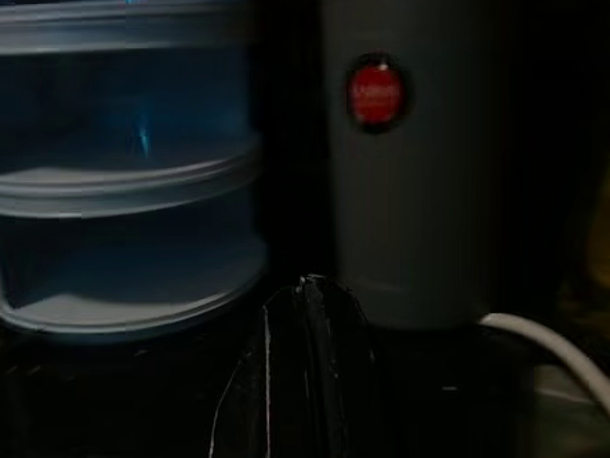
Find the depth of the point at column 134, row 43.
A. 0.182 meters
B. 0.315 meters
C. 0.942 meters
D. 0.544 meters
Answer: B
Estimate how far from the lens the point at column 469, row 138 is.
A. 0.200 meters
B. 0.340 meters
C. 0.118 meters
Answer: B
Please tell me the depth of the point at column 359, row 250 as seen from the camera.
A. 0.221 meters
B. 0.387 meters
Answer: B
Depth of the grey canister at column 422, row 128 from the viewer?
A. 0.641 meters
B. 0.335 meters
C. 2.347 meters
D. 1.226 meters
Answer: B
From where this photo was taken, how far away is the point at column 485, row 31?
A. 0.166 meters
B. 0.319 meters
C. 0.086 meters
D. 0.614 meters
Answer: B
